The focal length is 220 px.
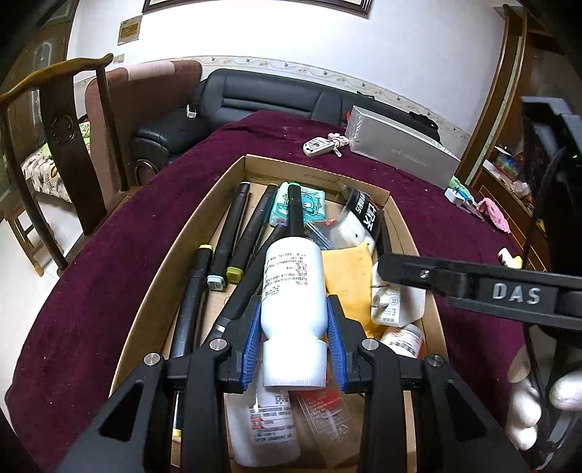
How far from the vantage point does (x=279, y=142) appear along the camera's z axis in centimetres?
40.8

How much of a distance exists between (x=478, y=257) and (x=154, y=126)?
145.2 centimetres

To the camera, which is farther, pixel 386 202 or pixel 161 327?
pixel 386 202

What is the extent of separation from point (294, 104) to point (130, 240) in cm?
139.4

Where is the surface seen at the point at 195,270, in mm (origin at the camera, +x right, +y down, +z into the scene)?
(-72, 18, 156)

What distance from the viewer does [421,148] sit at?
1.390 ft

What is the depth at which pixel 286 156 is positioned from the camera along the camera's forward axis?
0.368m

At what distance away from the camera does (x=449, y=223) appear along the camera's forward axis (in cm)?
35.7

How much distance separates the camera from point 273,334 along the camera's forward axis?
0.304 ft

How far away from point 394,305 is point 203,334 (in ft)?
0.423

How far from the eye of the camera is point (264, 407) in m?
0.088

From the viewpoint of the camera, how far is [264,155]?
1.146 feet

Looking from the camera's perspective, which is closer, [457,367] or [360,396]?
[360,396]

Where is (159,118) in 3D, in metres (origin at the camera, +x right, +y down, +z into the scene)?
(-0.808, -0.787, 1.026)

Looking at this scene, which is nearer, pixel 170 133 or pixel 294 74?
pixel 170 133

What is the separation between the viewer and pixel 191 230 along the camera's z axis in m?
0.160

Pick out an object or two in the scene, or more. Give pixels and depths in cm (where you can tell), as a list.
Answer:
- white bottle (294,287): 10.2 cm
- black leather sofa (262,98): 119.9 cm
- box (204,218): 18.0 cm
- maroon-clothed worktop (108,276): 13.6 cm
- white wall (291,32)
- dark wooden chair (61,138)

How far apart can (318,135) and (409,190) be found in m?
0.251
